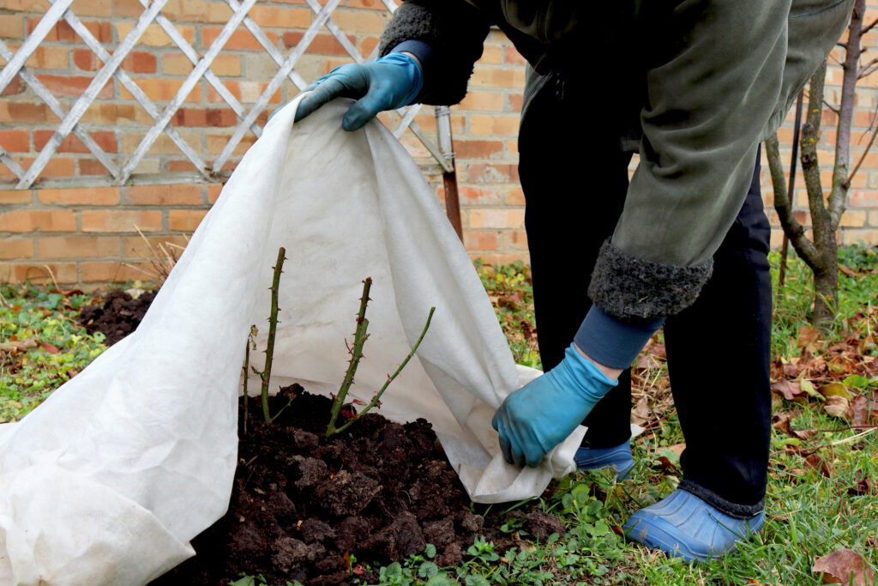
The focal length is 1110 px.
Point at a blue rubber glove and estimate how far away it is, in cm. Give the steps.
Pixel: (366, 87)
Edge pixels: (298, 105), (423, 74)
Size in pixels = sqrt((423 - 298)^2 + (105 - 74)^2) = 129 px
Physical size ≈ 21.6 cm
Depth = focal length * physical size / size in pixels = 1110 * 21.6 / 129 = 185.9 cm
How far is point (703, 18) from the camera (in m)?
1.57
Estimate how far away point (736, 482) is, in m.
1.87
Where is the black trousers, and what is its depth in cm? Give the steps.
Pixel: (691, 337)
Edge pixels: (533, 102), (761, 506)
Size in pixels = sqrt((761 - 533)^2 + (506 - 102)^2) = 464 px
Physical size ≈ 79.9 cm
Depth = focal length * physical size / size in pixels = 1110 * 79.9 / 464 = 191.1 cm
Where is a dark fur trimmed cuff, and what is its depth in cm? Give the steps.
Pixel: (644, 286)
Edge pixels: (591, 283), (703, 286)
Size in pixels = sqrt((703 - 591)^2 + (286 - 283)^2) = 112 px
Physical size ≈ 17.2 cm
Depth = focal length * physical size / size in pixels = 1110 * 17.2 / 112 = 170.5 cm
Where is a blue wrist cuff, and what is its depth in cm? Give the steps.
Pixel: (613, 338)
Edge pixels: (574, 337), (649, 338)
Size in pixels = sqrt((649 - 574)^2 + (338 - 337)^2) = 75 px
Physical size ≈ 11.9 cm
Depth = focal length * physical size / size in pixels = 1110 * 11.9 / 75 = 176.1 cm
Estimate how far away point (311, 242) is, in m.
1.87
